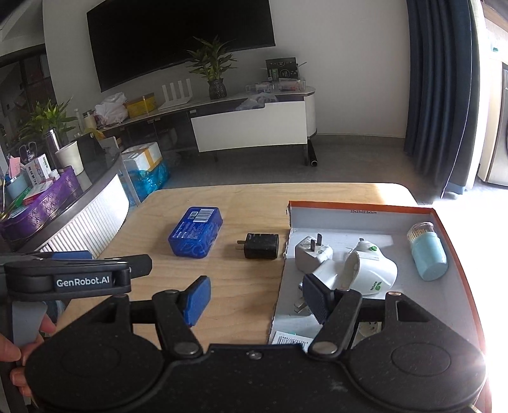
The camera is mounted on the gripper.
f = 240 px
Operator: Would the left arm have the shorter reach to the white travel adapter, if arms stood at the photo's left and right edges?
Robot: No
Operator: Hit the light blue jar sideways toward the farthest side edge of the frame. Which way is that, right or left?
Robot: Left
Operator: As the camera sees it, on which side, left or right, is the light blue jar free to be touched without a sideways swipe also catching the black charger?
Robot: Right
